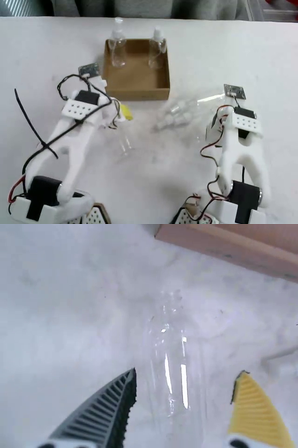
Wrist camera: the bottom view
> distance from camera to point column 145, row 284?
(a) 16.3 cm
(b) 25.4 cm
(a) 16.3 cm
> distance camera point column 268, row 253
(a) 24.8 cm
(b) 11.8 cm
(b) 11.8 cm
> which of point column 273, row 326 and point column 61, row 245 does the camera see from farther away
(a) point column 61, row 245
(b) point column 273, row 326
(b) point column 273, row 326
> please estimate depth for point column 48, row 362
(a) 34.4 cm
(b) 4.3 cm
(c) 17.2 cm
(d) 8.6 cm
(c) 17.2 cm
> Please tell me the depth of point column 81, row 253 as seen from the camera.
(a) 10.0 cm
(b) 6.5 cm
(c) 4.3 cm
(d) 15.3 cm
(d) 15.3 cm
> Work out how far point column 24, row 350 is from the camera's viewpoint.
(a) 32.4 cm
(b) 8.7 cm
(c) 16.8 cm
(c) 16.8 cm
